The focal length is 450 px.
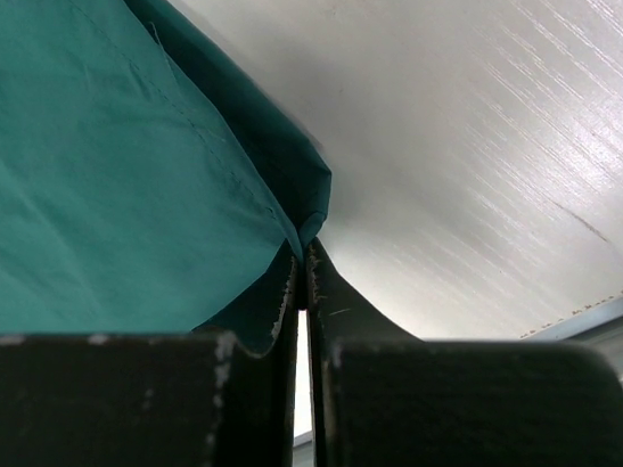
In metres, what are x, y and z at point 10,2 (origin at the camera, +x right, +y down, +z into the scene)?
(-0.101, -0.078, 0.141)

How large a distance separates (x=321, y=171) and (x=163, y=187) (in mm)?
59

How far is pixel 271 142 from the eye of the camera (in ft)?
0.493

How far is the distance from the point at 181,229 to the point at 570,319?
0.153 m

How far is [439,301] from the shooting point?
18.4 centimetres

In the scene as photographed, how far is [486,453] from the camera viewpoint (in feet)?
0.104

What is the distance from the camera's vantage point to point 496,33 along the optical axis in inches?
5.02

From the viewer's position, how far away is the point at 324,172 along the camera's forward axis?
0.507 ft

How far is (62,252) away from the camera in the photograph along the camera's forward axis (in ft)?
0.623

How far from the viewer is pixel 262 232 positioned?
161 mm

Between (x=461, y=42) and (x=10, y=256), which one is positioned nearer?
(x=461, y=42)

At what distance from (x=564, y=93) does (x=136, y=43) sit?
0.134 m

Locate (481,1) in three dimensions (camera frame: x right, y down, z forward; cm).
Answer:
(4.8, -6.6, 12.4)

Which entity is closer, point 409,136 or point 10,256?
point 409,136

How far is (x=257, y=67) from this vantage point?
0.496ft

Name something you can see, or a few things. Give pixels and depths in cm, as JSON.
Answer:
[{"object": "teal shorts", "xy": [107, 137], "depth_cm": 15.6}]

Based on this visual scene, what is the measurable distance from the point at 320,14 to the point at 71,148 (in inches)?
4.11

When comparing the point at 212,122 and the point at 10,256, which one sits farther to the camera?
the point at 10,256
